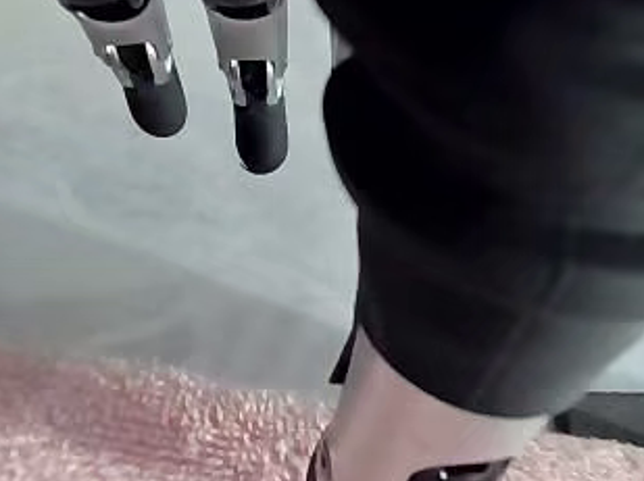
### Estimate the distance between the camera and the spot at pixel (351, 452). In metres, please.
0.096

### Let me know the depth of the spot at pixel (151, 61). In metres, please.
0.157

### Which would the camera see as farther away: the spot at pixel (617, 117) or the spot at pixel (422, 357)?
spot at pixel (422, 357)

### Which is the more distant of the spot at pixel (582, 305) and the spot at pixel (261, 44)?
spot at pixel (261, 44)

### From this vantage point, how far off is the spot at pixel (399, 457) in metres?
0.089

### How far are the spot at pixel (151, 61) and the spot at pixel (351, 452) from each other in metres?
0.108

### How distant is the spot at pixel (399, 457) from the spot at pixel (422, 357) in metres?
0.023

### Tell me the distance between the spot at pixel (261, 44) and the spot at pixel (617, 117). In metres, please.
0.112

